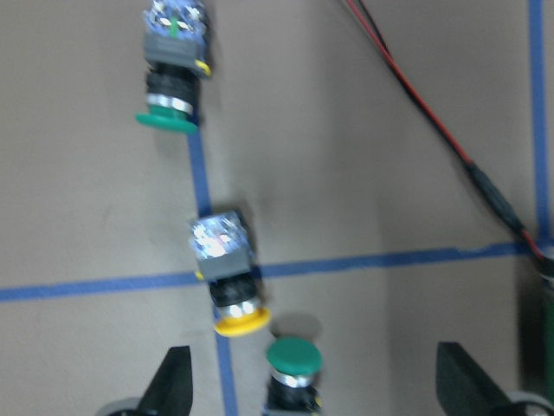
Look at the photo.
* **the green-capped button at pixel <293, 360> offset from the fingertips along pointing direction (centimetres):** 10
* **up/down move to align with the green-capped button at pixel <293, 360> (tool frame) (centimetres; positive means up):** -5
